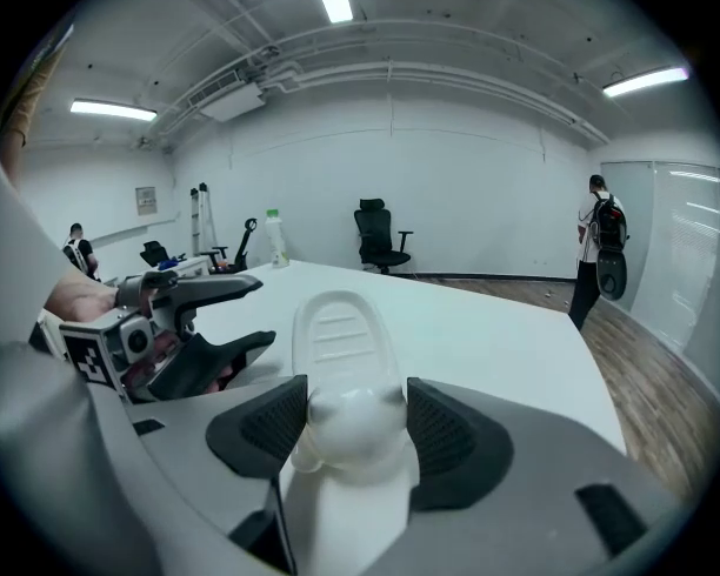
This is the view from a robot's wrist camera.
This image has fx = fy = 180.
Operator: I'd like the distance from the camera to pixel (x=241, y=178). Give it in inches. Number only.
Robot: 89.8
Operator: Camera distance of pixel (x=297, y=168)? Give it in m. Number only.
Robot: 2.199
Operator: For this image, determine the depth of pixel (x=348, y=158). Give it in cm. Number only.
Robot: 210.0
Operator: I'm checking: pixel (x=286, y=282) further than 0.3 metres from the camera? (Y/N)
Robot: Y
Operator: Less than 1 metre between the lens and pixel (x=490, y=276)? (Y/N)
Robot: N
